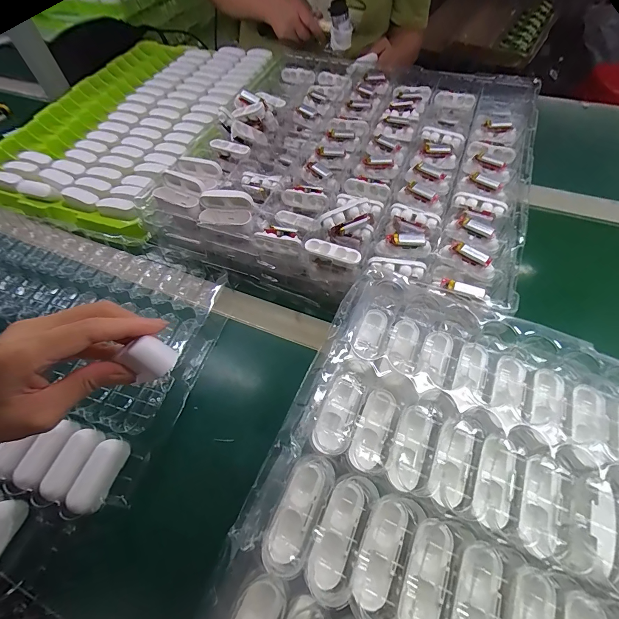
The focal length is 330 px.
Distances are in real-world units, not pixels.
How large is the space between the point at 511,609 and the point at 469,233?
0.33 m

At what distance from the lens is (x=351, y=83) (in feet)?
1.88

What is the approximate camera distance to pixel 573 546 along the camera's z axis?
21.7 centimetres

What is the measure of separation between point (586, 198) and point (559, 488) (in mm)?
466

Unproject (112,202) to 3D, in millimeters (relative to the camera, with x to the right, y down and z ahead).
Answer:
(-291, -158, 488)

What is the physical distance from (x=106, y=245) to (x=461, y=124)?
588mm

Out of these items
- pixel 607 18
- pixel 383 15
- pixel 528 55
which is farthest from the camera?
pixel 607 18

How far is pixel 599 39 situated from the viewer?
4.979ft

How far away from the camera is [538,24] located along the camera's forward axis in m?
1.25

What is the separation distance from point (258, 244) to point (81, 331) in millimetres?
228

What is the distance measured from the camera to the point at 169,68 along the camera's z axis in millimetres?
690

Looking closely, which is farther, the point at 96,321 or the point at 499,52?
the point at 499,52

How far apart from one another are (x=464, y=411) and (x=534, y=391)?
65 millimetres

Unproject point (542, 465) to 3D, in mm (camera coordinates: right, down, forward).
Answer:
(172, 115, 244)

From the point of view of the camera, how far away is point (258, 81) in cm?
55.8

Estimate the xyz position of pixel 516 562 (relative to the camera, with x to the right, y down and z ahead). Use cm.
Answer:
(13.4, 16.4, 21.4)

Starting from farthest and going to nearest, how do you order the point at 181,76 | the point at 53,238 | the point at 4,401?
the point at 181,76, the point at 53,238, the point at 4,401

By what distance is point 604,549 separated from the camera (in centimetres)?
21.5

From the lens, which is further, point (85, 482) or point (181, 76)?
point (181, 76)

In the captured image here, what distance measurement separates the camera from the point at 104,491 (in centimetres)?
29.7

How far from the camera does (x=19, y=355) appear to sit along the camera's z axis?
19.3cm

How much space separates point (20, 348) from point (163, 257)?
291 mm

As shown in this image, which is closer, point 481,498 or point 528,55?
point 481,498
